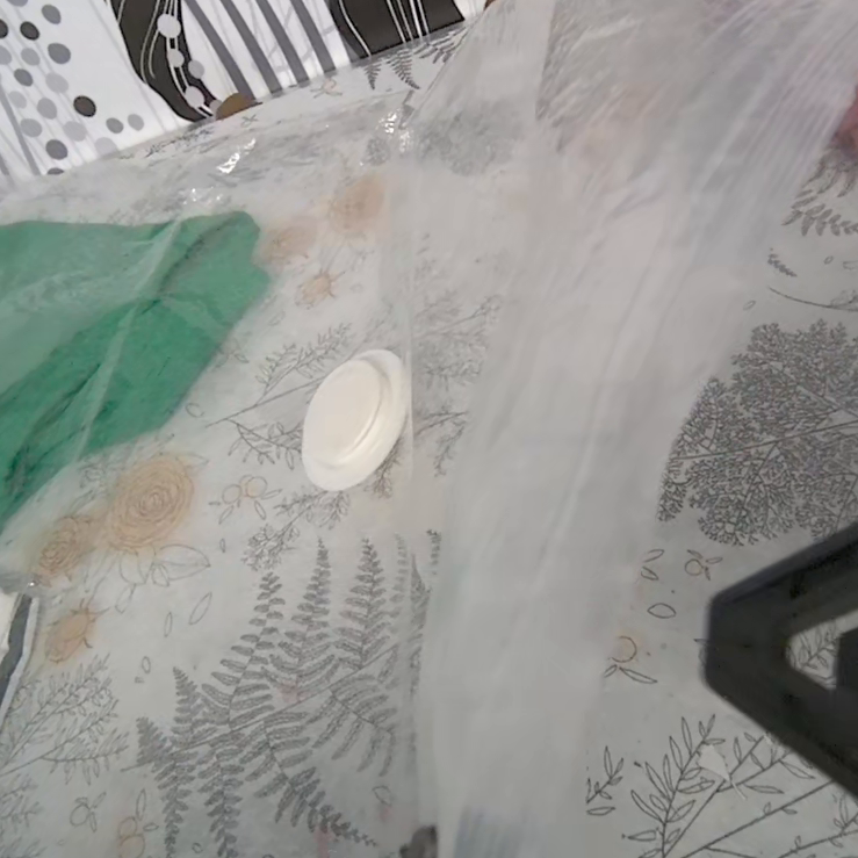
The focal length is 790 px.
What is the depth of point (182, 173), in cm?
44.7
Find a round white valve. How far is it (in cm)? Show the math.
Position in the image: (354, 424)
Edges: (314, 483), (397, 355)
Apparent size = √((397 - 314)² + (483 - 355)²) = 153 px
Physical size ≈ 6.3 cm
Depth = focal length · physical size / apparent size = 790 · 6.3 / 153 = 32.5 cm
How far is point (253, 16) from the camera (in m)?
0.470
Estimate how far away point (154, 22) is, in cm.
46.2
